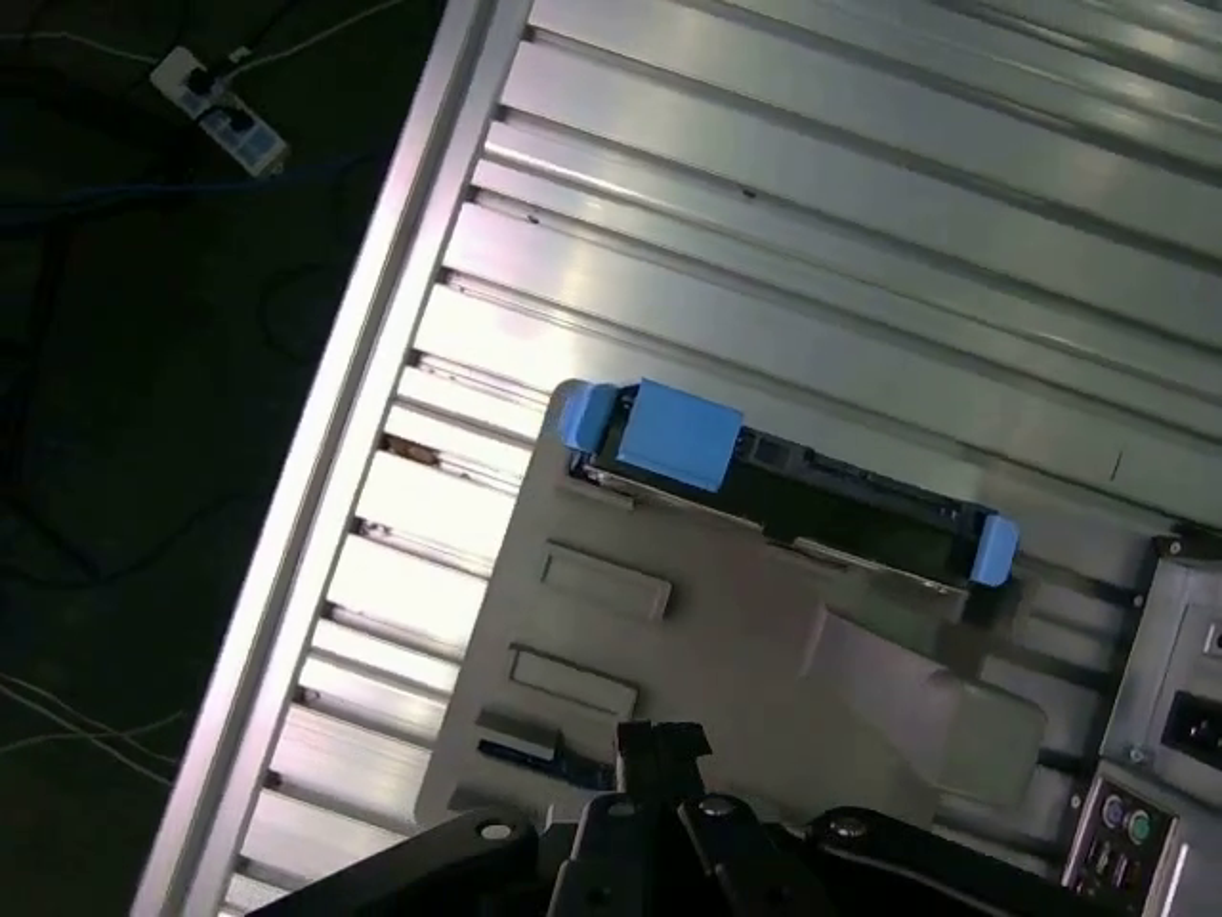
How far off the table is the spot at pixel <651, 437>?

Its height is 160 millimetres.

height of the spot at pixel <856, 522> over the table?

It's 155 millimetres up.

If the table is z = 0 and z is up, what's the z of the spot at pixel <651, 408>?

It's 159 millimetres up.

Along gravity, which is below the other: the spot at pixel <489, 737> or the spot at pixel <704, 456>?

It's the spot at pixel <489, 737>.

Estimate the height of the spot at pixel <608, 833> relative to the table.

Its height is 236 millimetres.

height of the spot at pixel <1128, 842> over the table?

Its height is 32 millimetres.

